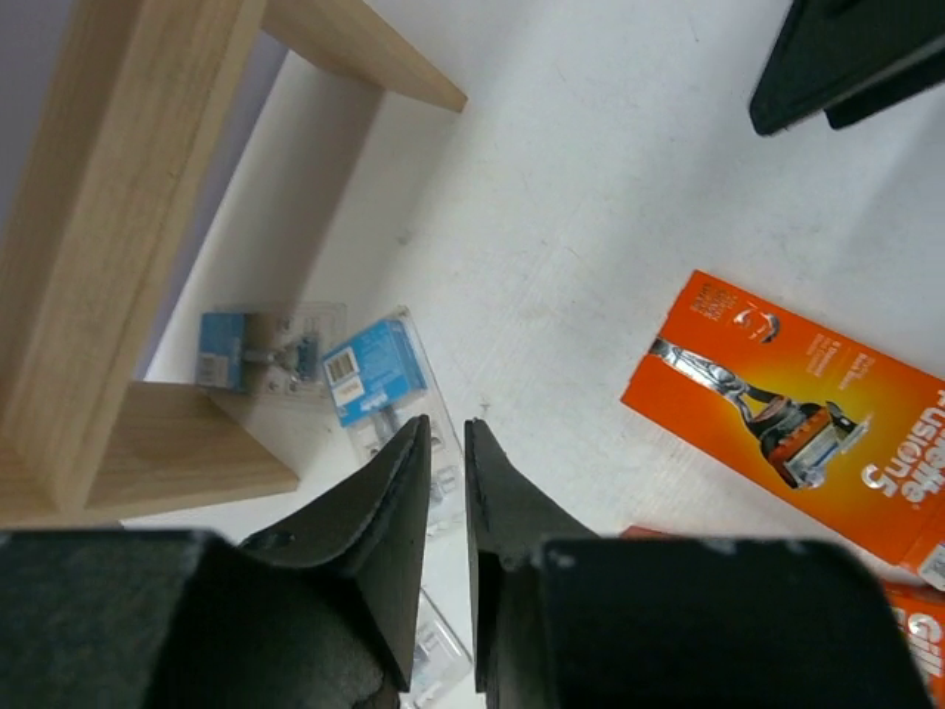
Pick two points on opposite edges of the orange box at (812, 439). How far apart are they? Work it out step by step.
True size ≈ 9.8 cm
Edges: (780, 497), (866, 347)
Size in pixels = sqrt((866 - 780)^2 + (497 - 347)^2) = 173 px
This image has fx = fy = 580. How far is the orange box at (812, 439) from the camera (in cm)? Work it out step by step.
Distance from the camera = focal length * true size / size in pixels = 580 * 9.8 / 173 = 32.9 cm
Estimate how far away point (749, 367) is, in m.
0.352
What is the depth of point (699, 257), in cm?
39.4
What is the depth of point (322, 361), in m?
0.530
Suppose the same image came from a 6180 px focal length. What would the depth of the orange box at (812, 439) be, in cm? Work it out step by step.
Distance from the camera = focal length * true size / size in pixels = 6180 * 9.8 / 173 = 350.1 cm
